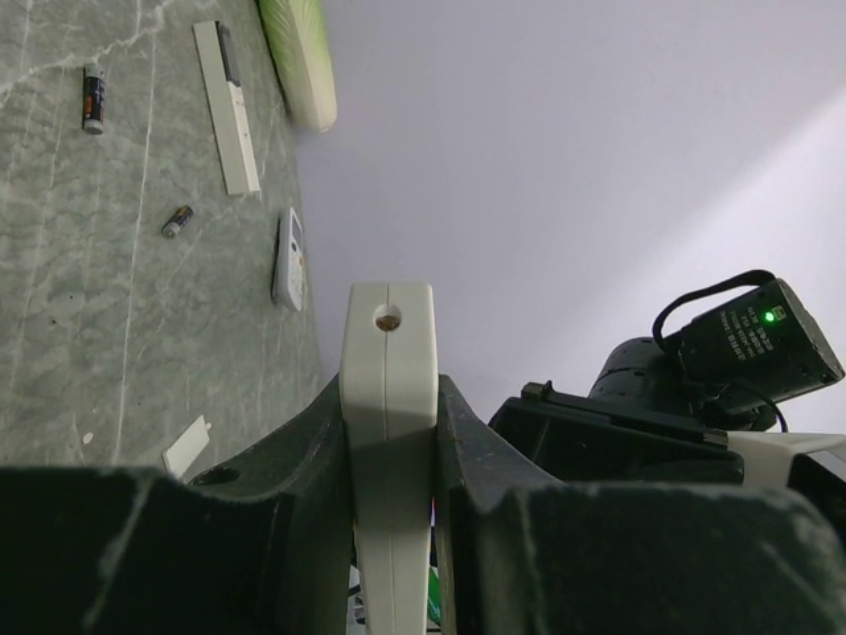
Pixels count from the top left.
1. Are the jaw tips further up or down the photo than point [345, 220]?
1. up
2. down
2
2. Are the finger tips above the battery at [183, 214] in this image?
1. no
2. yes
1
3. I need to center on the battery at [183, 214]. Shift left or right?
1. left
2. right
1
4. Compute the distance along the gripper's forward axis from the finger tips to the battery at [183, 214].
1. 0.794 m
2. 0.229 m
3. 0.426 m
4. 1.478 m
2
